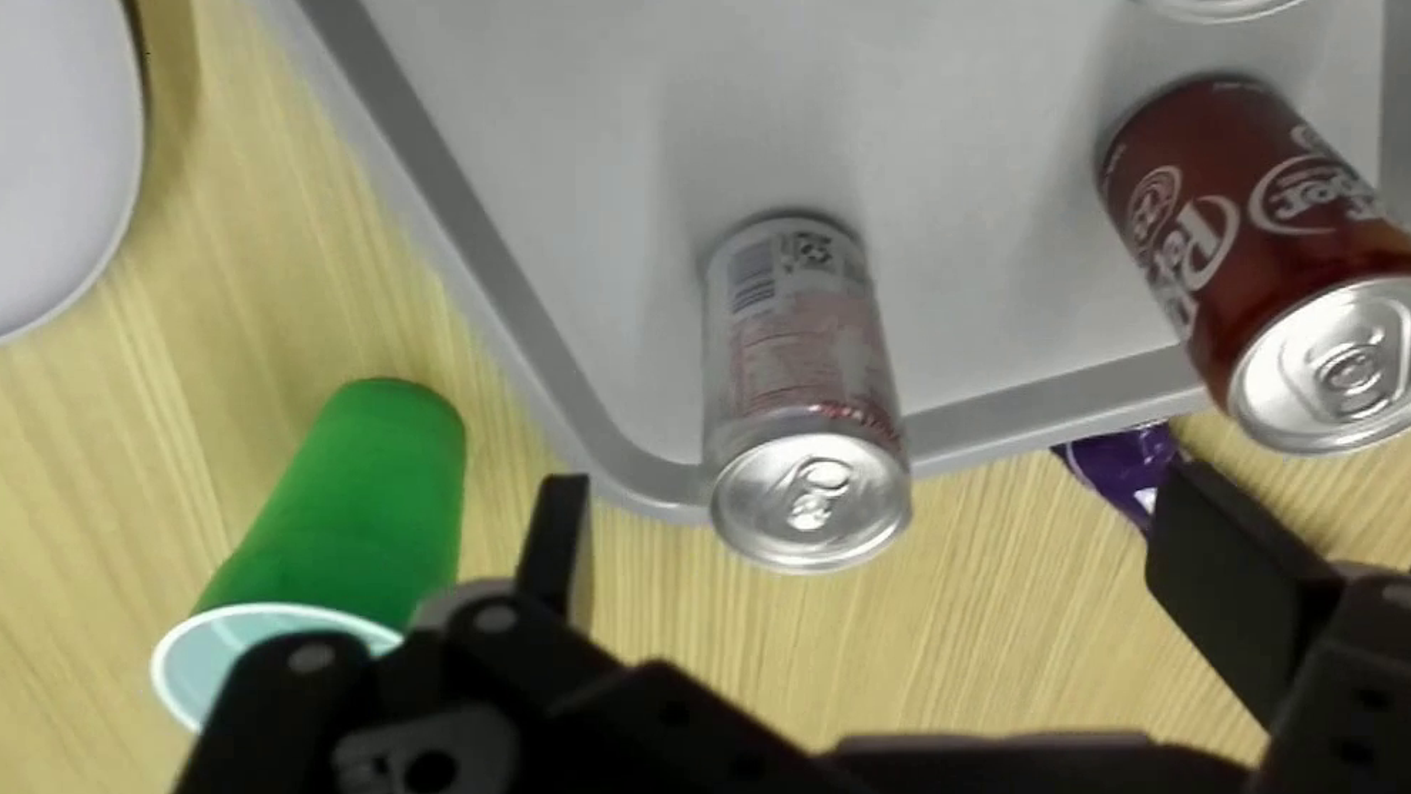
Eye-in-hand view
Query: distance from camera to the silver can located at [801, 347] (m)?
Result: Its depth is about 0.280 m.
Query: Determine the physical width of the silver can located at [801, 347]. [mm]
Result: Around 52 mm, I'd say.
